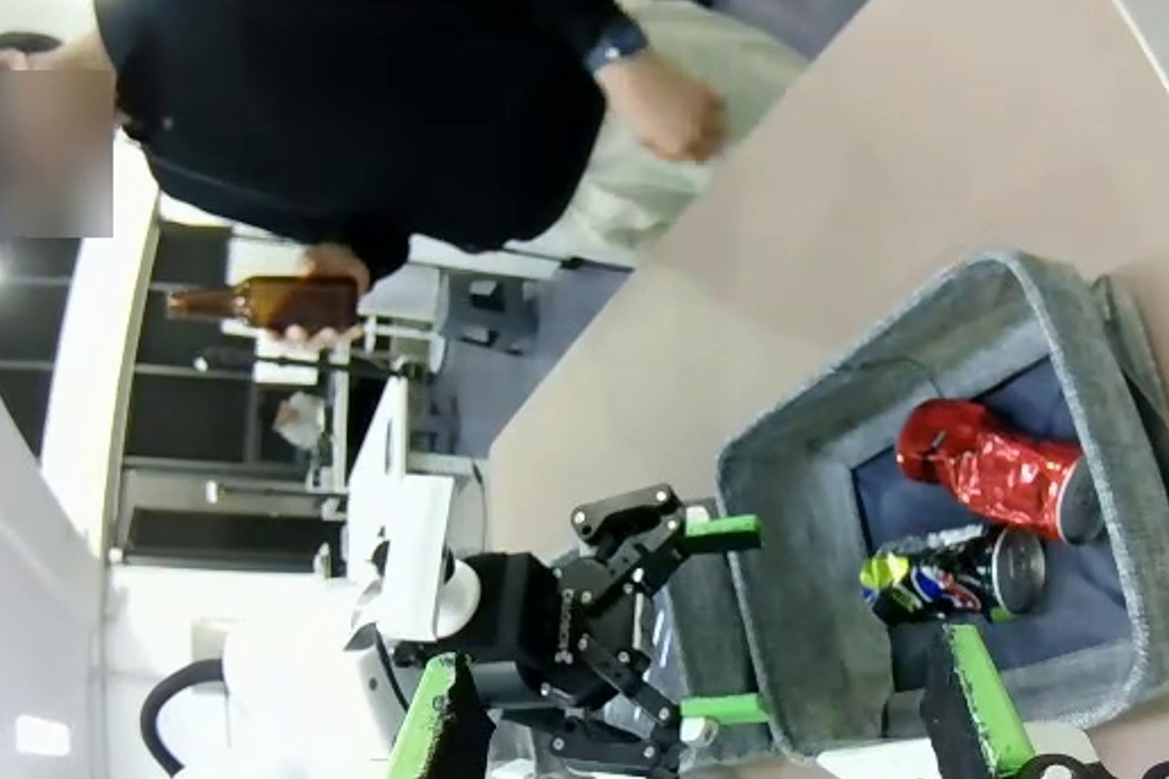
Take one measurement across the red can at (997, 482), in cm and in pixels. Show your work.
Real span ≈ 5.1 cm
Opposite edges: (982, 520), (1019, 432)
Apparent span = √((1019 - 982)² + (520 - 432)²) = 95 px
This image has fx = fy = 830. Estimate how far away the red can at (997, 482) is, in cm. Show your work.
Distance = focal length · real span / apparent span = 830 · 5.1 / 95 = 44.6 cm
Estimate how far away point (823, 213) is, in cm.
63.4
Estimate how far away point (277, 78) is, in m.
0.68
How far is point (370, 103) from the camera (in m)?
0.73
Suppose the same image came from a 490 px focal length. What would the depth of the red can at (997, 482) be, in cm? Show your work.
Distance = focal length · real span / apparent span = 490 · 5.1 / 95 = 26.3 cm
